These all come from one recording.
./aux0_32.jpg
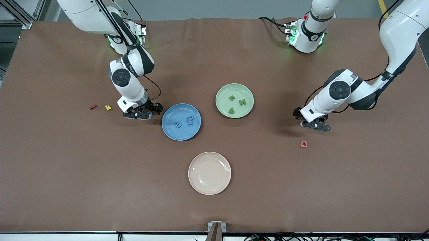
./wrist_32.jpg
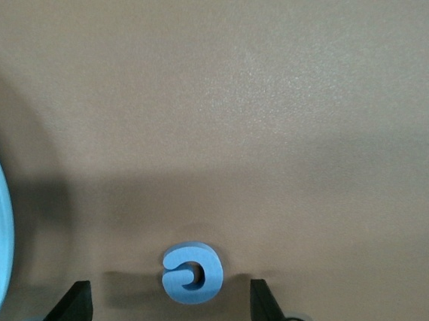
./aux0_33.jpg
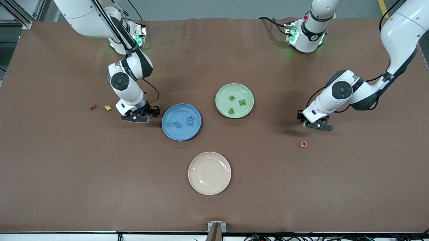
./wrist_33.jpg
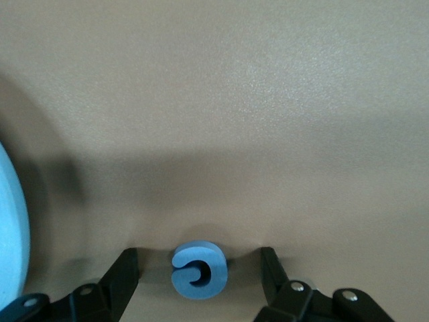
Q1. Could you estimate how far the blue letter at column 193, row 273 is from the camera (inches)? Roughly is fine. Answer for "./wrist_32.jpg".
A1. Around 6 in.

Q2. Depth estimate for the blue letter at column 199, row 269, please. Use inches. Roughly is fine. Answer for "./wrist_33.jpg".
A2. Somewhere near 6 in.

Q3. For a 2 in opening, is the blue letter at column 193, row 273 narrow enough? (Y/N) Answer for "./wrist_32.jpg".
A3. Y.

